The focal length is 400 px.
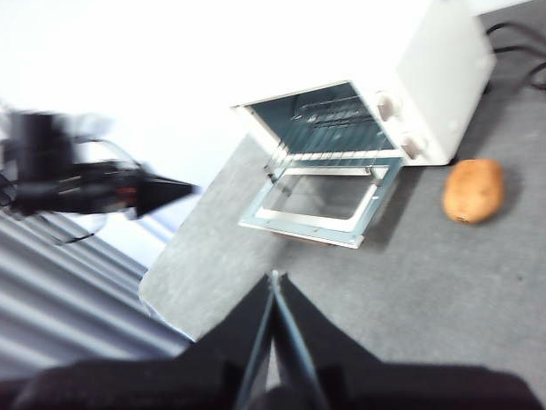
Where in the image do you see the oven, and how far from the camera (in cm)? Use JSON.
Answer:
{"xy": [430, 75], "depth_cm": 49.0}

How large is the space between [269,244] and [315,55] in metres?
0.331

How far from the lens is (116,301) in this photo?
1.581 m

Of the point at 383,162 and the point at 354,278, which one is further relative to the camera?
the point at 383,162

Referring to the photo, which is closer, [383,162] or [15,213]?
[15,213]

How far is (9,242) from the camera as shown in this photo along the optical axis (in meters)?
1.420

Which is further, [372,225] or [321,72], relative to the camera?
[372,225]

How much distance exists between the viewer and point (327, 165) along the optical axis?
2.269 feet

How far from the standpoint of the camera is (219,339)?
0.284ft

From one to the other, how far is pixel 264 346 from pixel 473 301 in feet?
1.339

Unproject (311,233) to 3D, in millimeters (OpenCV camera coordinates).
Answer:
(59, 43, 601)

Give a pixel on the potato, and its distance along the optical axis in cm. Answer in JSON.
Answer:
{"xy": [473, 190], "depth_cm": 45.8}

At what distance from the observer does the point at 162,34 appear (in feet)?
3.544

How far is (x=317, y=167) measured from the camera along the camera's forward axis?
0.701 metres

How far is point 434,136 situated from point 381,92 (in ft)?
0.310

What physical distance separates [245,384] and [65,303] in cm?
160.5

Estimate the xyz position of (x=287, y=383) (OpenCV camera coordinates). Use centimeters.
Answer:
(0.4, 4.6, 10.2)

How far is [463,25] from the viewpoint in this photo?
526 mm

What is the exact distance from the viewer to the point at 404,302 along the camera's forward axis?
0.486 m
